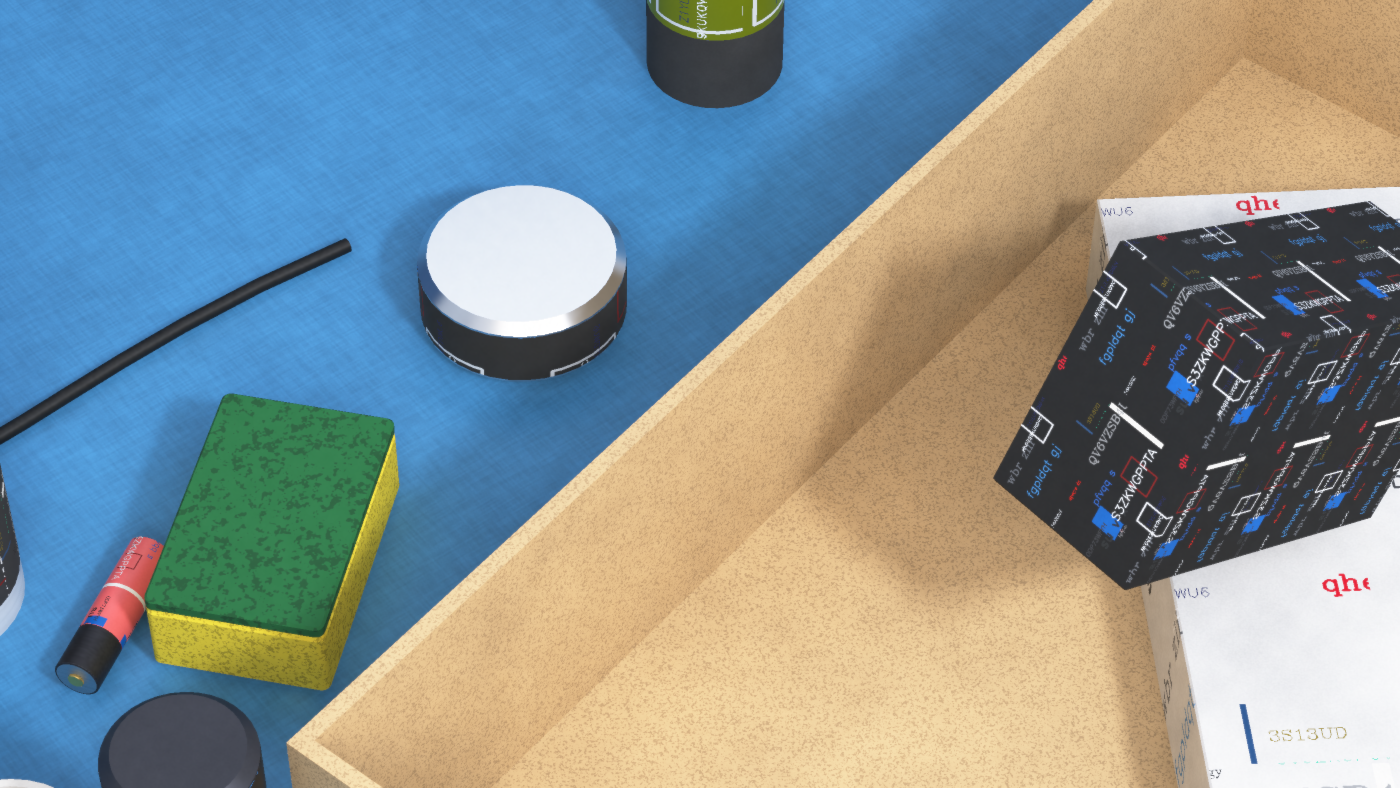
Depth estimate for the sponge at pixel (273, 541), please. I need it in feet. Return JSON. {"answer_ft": 4.5}
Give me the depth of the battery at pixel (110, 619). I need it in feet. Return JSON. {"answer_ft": 4.5}
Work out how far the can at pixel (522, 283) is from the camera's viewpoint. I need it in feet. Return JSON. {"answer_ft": 4.8}
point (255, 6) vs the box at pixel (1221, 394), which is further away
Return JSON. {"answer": "point (255, 6)"}
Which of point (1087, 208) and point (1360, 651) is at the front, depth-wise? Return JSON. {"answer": "point (1360, 651)"}
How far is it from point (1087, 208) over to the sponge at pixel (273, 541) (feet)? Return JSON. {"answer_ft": 1.3}
